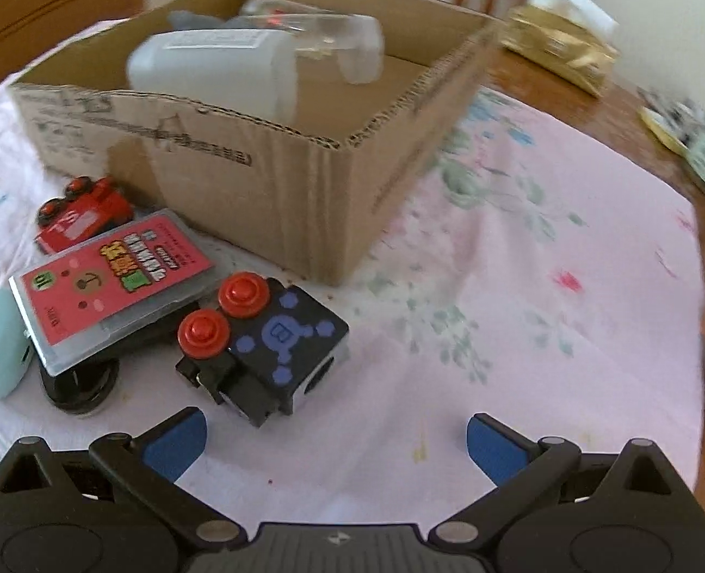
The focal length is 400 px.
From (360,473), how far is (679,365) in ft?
0.621

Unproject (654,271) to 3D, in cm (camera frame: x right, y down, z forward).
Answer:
(19.7, -1.5, 21.1)

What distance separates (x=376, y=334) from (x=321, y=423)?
45 mm

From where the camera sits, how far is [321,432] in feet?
0.474

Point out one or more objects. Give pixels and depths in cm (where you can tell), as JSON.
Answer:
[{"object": "red card case", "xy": [112, 278], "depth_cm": 14.4}, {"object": "red toy truck", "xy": [79, 216], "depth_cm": 16.4}, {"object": "clear jar", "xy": [347, 45]}, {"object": "white plastic bottle", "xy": [212, 69], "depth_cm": 17.0}, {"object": "tissue pack", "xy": [562, 53], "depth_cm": 34.8}, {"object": "cardboard box", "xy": [254, 174], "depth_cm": 13.8}]

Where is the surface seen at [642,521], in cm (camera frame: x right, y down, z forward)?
(5.0, 3.8, 4.7)

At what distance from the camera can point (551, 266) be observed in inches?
7.94

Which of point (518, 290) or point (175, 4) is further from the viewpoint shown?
point (175, 4)

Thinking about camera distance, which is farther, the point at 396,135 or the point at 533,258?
the point at 533,258

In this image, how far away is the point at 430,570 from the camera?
4.5 centimetres

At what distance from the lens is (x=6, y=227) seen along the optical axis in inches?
7.64

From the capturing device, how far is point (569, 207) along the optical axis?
232 mm

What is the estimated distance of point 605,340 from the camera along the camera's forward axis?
6.99 inches

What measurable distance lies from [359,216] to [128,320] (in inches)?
3.74

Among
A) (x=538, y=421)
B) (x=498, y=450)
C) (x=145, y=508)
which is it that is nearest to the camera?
(x=145, y=508)

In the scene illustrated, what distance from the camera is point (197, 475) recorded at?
13.0 centimetres

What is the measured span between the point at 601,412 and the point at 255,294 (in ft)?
0.528

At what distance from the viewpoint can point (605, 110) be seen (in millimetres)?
344
